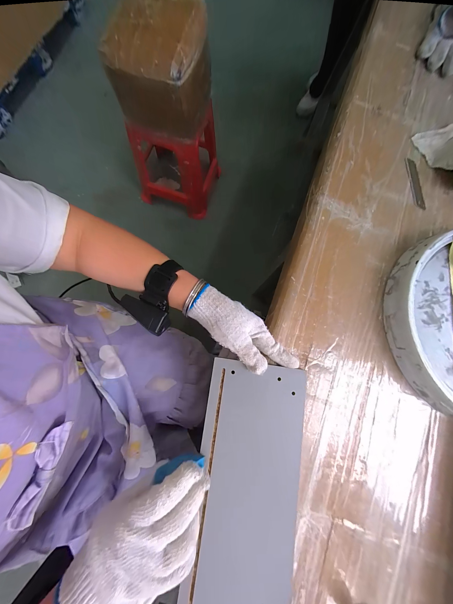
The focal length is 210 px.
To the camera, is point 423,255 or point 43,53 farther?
point 43,53

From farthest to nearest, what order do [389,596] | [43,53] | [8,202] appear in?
[43,53] > [389,596] > [8,202]

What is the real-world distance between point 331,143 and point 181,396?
506 mm

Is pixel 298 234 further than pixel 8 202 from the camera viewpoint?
Yes

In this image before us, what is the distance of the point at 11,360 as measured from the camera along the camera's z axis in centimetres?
16.7

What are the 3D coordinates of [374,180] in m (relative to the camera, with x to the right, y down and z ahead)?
(0.255, -0.209, 0.360)

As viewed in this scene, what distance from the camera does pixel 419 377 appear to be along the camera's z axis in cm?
29.0

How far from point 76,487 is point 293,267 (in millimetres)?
442

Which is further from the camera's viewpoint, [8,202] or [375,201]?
[375,201]

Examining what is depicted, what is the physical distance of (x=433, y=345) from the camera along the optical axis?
298 mm

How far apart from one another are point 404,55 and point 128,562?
892 mm

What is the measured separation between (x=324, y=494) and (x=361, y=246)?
361 millimetres

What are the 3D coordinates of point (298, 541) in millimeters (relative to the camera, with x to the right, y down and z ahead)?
(90, 301, 261)

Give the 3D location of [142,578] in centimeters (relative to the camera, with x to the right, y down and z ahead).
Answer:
(-7.1, 23.5, 17.5)

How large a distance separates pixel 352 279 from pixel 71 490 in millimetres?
508

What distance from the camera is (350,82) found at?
15.85 inches

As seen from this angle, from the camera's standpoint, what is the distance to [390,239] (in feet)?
1.121

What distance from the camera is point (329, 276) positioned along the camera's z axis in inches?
12.79

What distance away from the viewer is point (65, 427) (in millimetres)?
207

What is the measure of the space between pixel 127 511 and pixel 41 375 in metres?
0.149

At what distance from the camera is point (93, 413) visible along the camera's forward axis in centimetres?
30.8

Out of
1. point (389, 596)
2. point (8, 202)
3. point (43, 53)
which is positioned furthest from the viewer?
point (43, 53)

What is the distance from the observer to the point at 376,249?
0.337m
